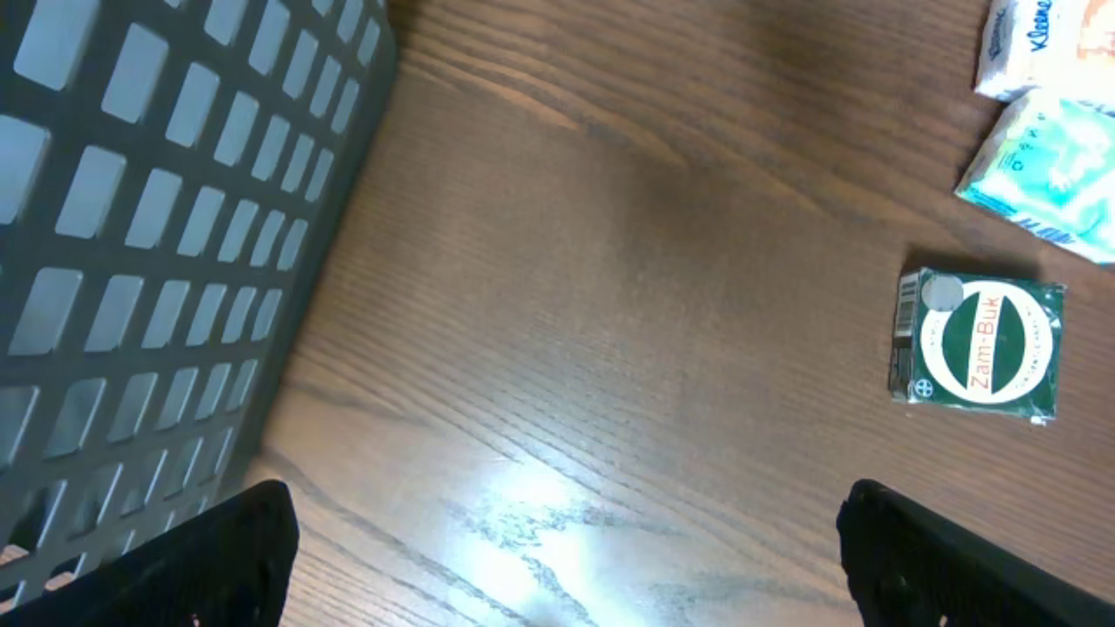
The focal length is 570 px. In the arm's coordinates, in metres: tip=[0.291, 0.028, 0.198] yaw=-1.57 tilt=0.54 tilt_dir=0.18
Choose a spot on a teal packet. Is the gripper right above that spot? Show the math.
Teal packet: at (1039, 176)
Where the gripper would land: (600, 409)
Error right in the picture ≈ 0.199 m
Error up in the picture ≈ 0.110 m
Picture right, in the arm's axes = (cos(yaw), sin(yaw)) = (cos(-1.57), sin(-1.57)) = (0.001, -1.000)
Picture up, in the arm's axes = (-sin(yaw), cos(yaw)) = (1.000, 0.001)
Move = error right × picture right + error up × picture up = 0.199 × (0.001, -1.000) + 0.110 × (1.000, 0.001) = (0.110, -0.199) m
Target = tip + move = (0.291, 0.028) + (0.110, -0.199) = (0.401, -0.171) m
Length of the move = √(0.110² + (-0.199)²) = 0.227 m
Lined up (within 0.02 m)? 0.227 ≥ 0.02, so no
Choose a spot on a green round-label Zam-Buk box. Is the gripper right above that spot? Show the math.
Green round-label Zam-Buk box: at (978, 323)
Where the gripper would land: (600, 409)
Error right in the picture ≈ 0.174 m
Error up in the picture ≈ 0.044 m
Picture right, in the arm's axes = (cos(yaw), sin(yaw)) = (cos(-1.57), sin(-1.57)) = (0.001, -1.000)
Picture up, in the arm's axes = (-sin(yaw), cos(yaw)) = (1.000, 0.001)
Move = error right × picture right + error up × picture up = 0.174 × (0.001, -1.000) + 0.044 × (1.000, 0.001) = (0.044, -0.174) m
Target = tip + move = (0.291, 0.028) + (0.044, -0.174) = (0.335, -0.146) m
Length of the move = √(0.044² + (-0.174)²) = 0.179 m
Lined up (within 0.02 m)? 0.179 ≥ 0.02, so no
